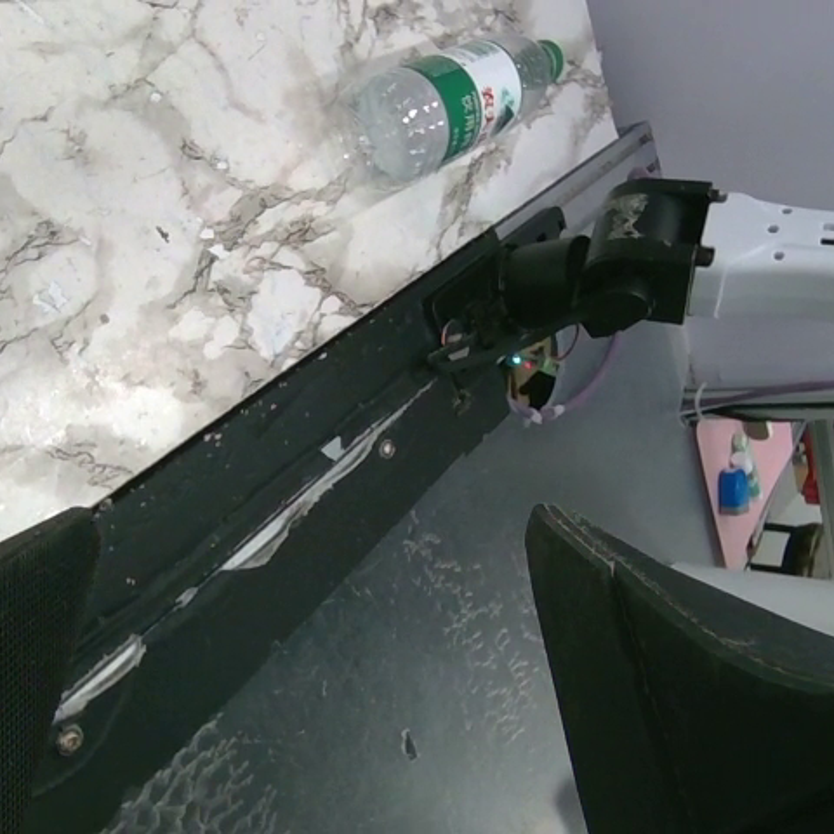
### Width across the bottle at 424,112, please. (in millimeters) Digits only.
55

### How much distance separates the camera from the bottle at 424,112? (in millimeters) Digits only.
410

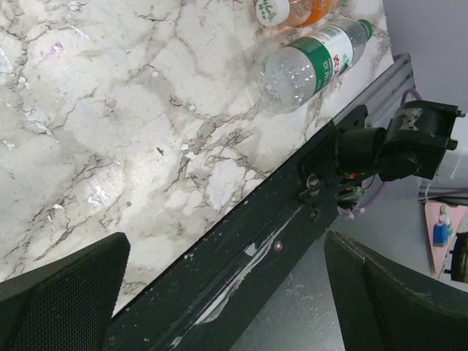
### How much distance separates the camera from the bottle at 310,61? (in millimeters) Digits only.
346

